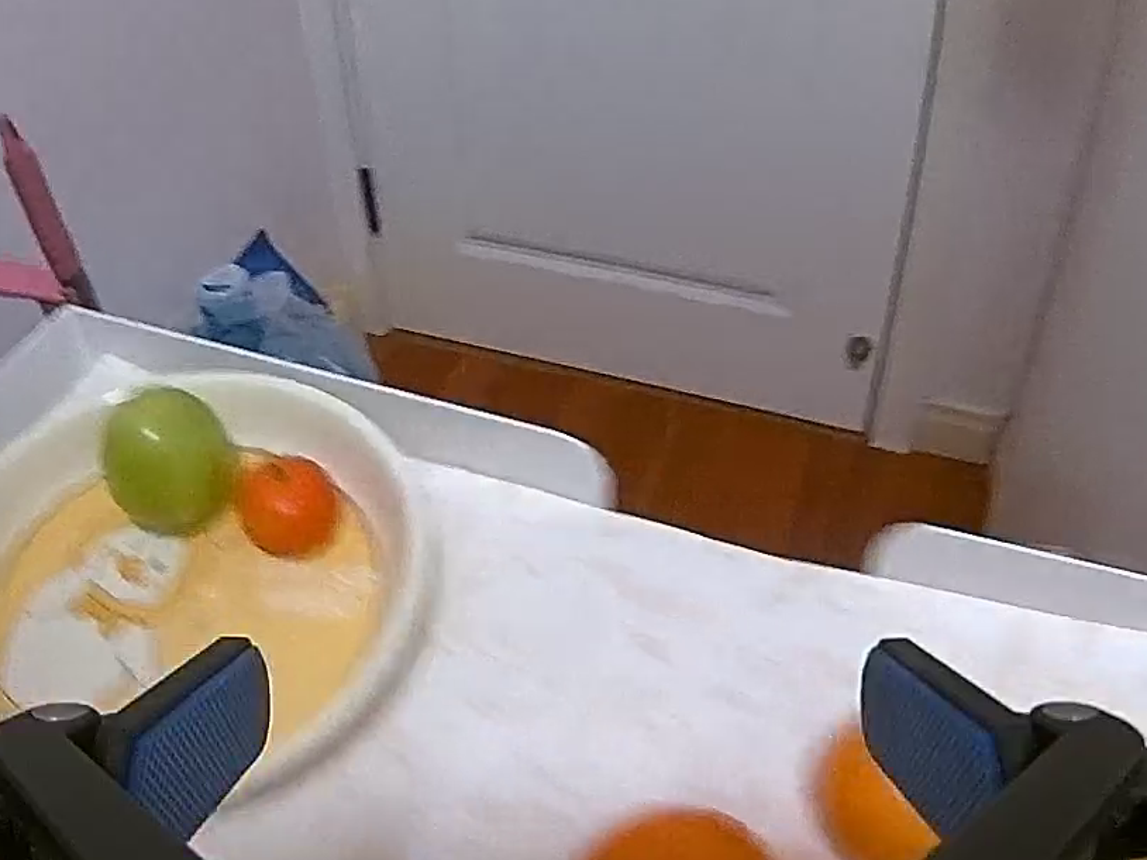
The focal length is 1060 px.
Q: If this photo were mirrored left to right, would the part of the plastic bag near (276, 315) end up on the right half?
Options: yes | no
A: yes
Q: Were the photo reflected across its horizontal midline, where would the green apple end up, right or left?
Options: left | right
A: left
